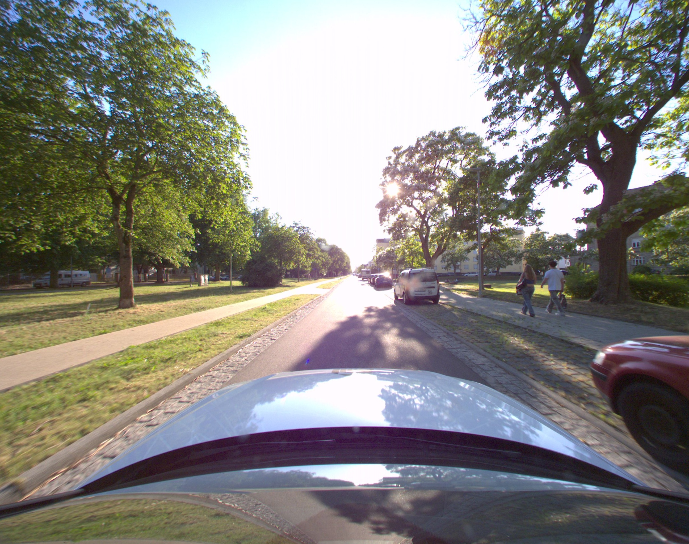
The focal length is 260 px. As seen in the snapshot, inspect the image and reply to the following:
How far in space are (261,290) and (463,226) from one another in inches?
630

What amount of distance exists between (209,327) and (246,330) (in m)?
1.16

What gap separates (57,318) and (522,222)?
20030 millimetres

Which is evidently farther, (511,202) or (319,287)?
(319,287)

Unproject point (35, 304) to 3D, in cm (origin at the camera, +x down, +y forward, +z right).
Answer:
(155, 1182, -1438)

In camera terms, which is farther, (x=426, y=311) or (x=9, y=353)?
(x=426, y=311)

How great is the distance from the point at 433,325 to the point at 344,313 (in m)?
3.81

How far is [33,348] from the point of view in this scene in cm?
498

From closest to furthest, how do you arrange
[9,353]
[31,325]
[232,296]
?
1. [9,353]
2. [31,325]
3. [232,296]

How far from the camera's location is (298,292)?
71.4ft

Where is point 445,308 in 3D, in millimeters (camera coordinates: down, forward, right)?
(1574, 10733, 3987)

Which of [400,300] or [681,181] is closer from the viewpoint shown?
[681,181]

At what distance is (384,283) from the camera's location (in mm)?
27970

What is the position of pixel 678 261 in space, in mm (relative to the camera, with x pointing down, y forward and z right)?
(-1393, 41043, 52440)

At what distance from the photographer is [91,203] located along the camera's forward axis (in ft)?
32.8

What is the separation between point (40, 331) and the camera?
5.96 m

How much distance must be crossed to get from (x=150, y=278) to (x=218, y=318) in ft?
254

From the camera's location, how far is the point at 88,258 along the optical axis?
30539mm

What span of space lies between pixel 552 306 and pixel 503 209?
6.79 m

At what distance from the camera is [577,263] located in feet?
42.8

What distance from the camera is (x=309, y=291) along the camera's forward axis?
23.2 metres

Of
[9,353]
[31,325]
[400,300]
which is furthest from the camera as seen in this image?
[400,300]

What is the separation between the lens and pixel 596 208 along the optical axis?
909 cm
